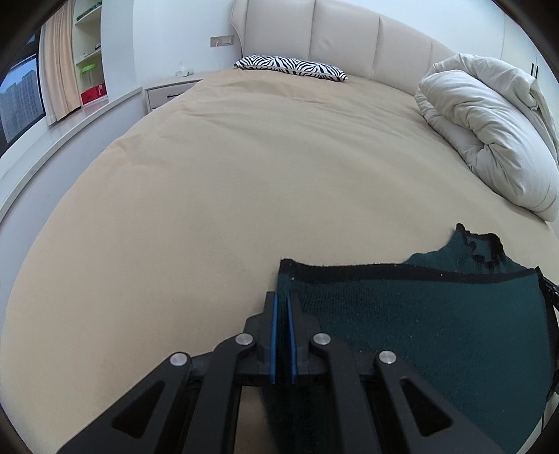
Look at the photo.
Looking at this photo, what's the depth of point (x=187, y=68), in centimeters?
Its depth is about 108 centimeters.
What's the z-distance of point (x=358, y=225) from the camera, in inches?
Close to 7 inches.
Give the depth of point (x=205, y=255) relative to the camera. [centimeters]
About 14 centimeters.
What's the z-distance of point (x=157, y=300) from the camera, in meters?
Somewhere near 0.11 meters.
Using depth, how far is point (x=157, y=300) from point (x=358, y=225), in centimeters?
I'd say 16 centimeters.
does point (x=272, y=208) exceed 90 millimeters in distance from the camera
Yep.
